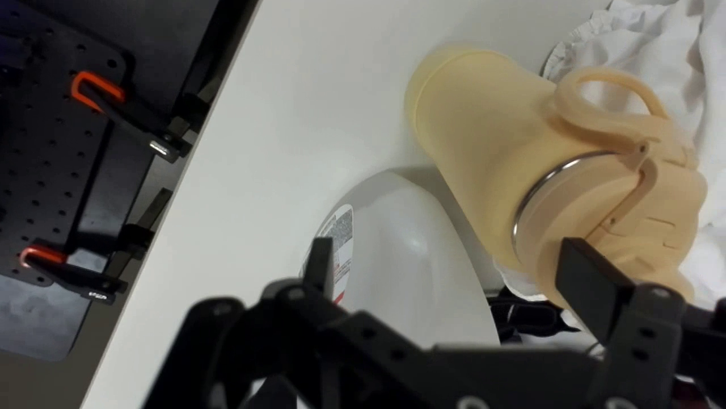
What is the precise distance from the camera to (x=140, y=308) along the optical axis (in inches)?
17.83

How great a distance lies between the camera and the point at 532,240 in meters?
0.179

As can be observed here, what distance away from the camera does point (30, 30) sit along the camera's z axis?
1.177 feet

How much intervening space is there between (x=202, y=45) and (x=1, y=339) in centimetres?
47.7

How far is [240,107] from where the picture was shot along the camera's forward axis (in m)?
0.357

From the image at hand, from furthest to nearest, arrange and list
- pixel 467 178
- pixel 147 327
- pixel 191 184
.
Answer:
pixel 147 327
pixel 191 184
pixel 467 178

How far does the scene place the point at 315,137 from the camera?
1.241 ft

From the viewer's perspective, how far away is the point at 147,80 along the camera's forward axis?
1.303 feet

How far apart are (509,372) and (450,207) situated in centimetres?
34.8

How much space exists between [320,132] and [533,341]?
37.6 cm

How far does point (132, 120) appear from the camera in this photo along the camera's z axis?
37.9 centimetres

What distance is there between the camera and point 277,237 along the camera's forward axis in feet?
1.402

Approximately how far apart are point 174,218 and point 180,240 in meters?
0.025

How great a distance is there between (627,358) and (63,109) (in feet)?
1.542

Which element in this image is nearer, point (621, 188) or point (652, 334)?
point (652, 334)

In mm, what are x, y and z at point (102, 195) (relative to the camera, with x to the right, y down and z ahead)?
(-287, -11, 452)

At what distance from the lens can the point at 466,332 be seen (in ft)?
0.811

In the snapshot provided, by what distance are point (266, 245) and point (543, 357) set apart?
0.366 m

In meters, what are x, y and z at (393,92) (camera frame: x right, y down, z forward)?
(0.024, -0.099, 0.365)

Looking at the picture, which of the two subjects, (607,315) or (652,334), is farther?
(607,315)

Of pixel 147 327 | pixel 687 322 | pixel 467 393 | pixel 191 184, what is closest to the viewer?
pixel 467 393

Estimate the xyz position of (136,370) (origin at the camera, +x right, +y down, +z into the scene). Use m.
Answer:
(-0.274, 0.197, 0.497)

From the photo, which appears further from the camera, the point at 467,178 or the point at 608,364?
the point at 467,178
